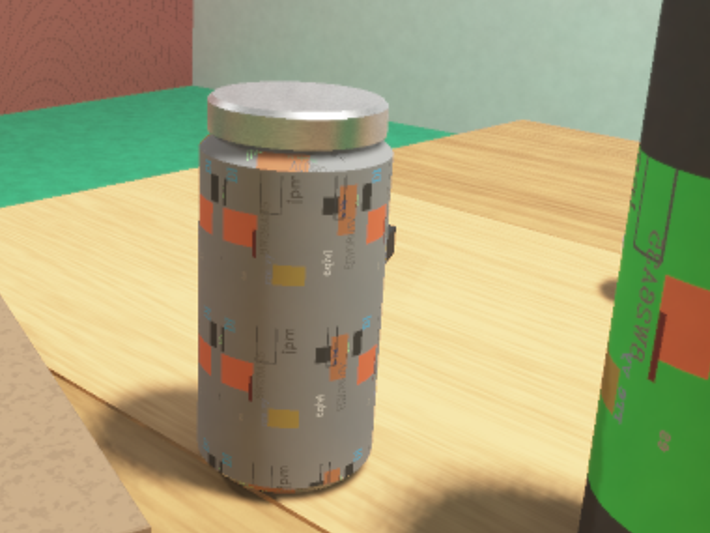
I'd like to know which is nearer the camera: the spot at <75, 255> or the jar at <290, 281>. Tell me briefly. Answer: Looks like the jar at <290, 281>.
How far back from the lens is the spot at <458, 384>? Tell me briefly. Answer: About 47.6 cm.
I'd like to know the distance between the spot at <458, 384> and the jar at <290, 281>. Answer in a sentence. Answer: That's roughly 16.5 cm.
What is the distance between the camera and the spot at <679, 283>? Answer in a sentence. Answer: I'd estimate 27.1 cm.
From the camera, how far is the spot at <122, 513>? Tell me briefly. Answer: Around 31.4 cm.
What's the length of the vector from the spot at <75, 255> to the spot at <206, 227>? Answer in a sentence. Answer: My estimate is 29.5 cm.
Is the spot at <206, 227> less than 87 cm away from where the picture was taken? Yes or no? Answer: yes
